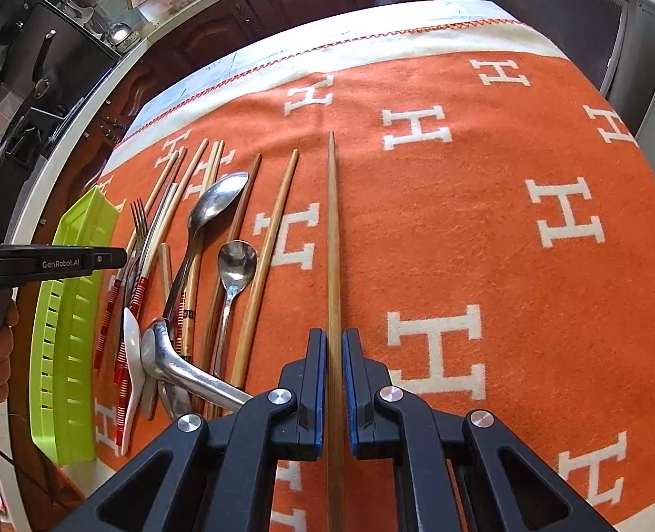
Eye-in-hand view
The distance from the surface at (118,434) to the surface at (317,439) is 21.1 cm.
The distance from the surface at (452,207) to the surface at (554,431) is 13.1 cm.
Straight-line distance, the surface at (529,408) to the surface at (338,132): 21.1 cm.
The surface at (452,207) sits 15.0 cm from the camera.
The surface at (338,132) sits 20.1 cm from the camera.
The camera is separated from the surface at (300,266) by 16.8 cm.
